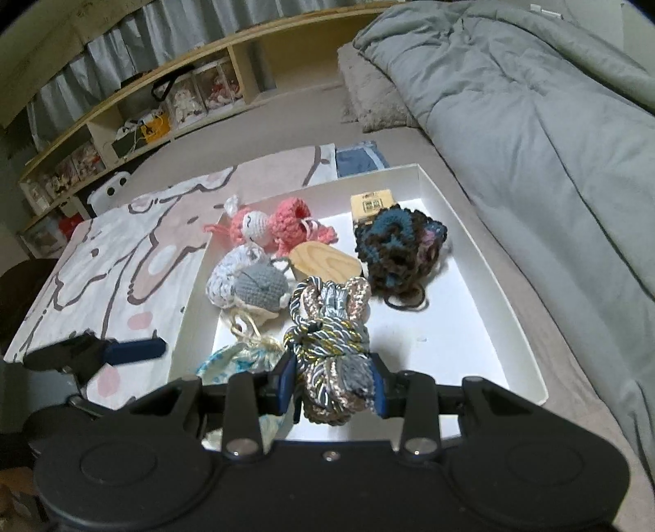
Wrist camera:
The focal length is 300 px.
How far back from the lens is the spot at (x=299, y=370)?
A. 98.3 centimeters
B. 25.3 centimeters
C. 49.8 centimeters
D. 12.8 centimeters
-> D
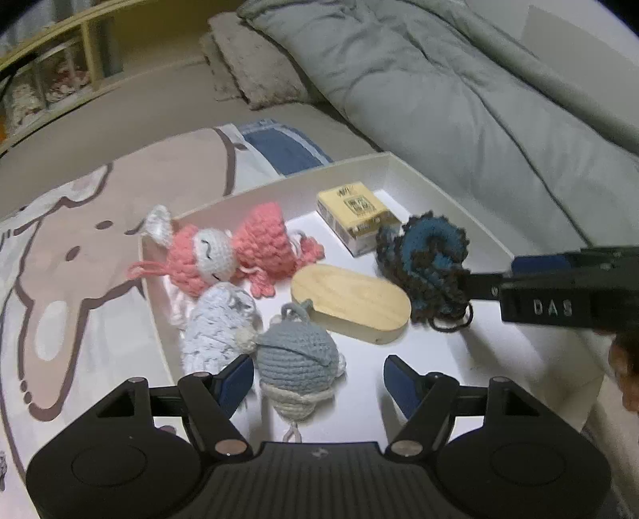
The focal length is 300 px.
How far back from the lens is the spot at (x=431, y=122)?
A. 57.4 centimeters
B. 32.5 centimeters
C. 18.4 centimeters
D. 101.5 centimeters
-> B
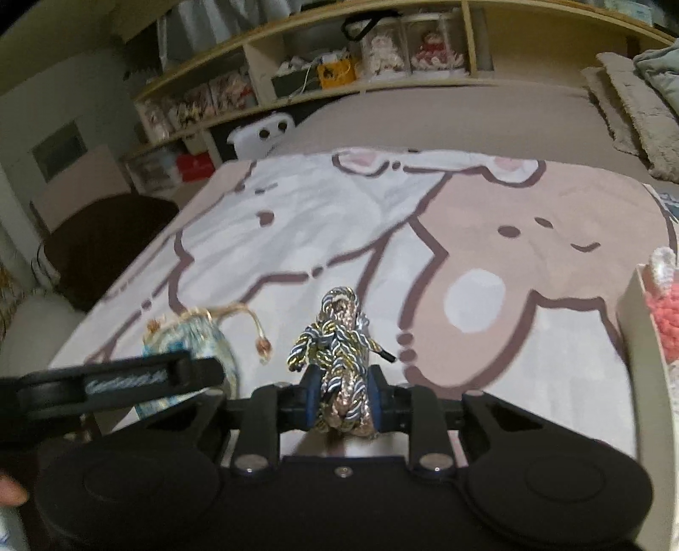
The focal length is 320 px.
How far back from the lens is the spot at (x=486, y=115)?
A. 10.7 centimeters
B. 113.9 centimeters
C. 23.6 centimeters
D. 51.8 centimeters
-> D
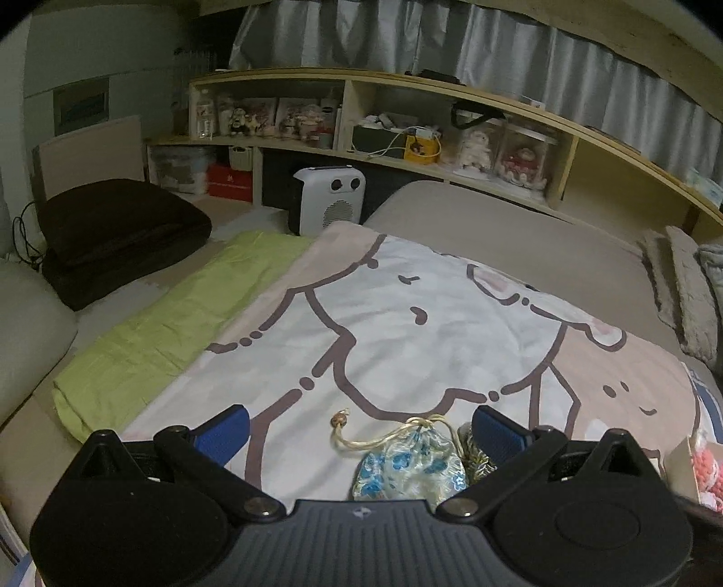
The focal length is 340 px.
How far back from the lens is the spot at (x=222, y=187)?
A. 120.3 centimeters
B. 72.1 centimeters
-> A
